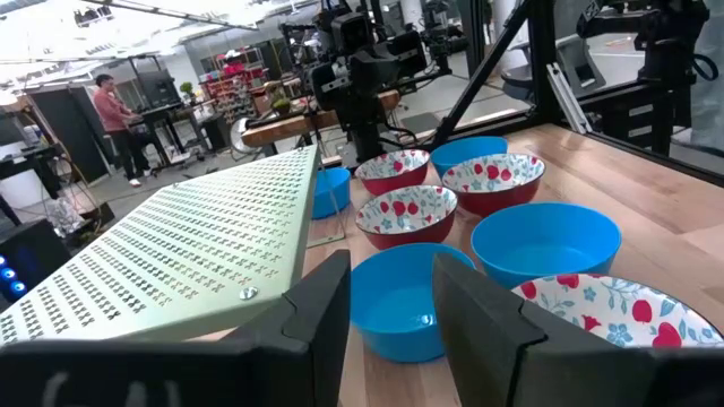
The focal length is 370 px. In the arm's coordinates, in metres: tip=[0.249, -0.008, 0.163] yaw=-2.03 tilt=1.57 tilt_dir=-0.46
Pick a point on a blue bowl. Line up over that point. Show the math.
Blue bowl: at (396, 296)
Going straight down, the gripper lands: below the image
Gap right in the image ≈ -0.020 m
Gap up in the image ≈ 0.222 m
Image right, in the arm's axes = (cos(yaw), sin(yaw)) = (cos(-2.03), sin(-2.03)) = (-0.443, -0.896)
Image up, in the arm's axes = (-sin(yaw), cos(yaw)) = (0.896, -0.443)
Move = gap right * image right + gap up * image up = -0.020 * (-0.443, -0.896) + 0.222 * (0.896, -0.443) = (0.208, -0.080) m
New position = tip + move = (0.249, -0.008) + (0.208, -0.080) = (0.457, -0.088) m
Length of the move = sqrt(0.208^2 + (-0.080)^2) = 0.223 m
Lined up already (within 0.02 m)? 0.223 >= 0.02, so no
